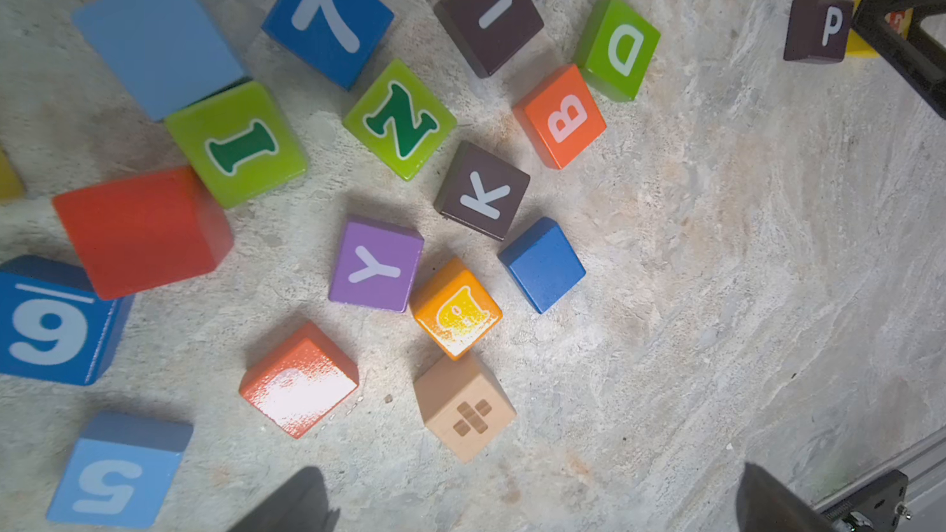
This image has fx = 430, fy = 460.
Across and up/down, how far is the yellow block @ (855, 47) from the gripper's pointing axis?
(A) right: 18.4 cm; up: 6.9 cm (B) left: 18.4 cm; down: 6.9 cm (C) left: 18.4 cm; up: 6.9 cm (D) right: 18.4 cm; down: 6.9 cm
(A)
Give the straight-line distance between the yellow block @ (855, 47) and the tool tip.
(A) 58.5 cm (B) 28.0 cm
(B)
